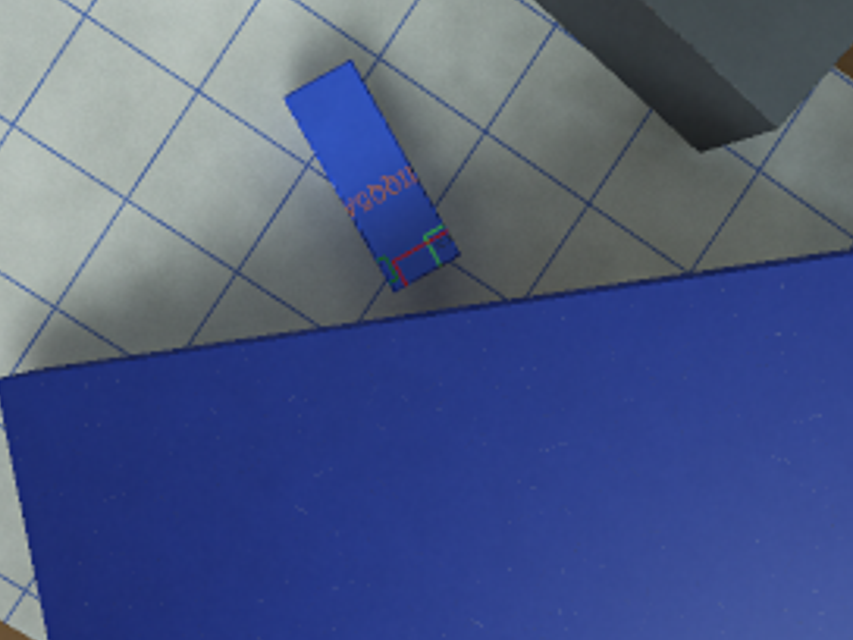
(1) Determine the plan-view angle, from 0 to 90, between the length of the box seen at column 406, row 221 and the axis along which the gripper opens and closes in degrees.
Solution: Approx. 61 degrees.
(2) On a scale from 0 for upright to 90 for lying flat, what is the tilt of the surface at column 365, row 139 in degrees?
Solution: Approx. 90 degrees.
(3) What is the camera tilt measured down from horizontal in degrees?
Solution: Approx. 86 degrees.
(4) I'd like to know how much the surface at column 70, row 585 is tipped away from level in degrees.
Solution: Approx. 22 degrees.
